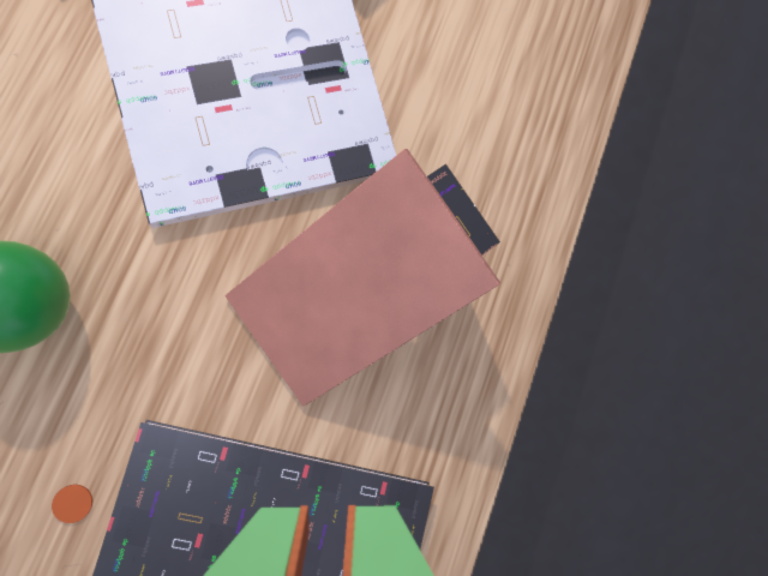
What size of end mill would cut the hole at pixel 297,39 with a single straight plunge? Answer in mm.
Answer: 18 mm
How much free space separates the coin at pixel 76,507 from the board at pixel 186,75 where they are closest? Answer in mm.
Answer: 174 mm
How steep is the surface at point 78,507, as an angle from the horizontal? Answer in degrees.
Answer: 0°
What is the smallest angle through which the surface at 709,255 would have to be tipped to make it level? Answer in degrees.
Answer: 90°
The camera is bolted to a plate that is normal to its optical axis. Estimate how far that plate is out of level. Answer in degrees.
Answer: 13°
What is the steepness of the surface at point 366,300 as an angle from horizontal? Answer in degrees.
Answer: 36°
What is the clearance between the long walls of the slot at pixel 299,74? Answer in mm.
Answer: 12 mm
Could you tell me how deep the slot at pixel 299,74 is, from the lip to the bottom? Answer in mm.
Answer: 7 mm
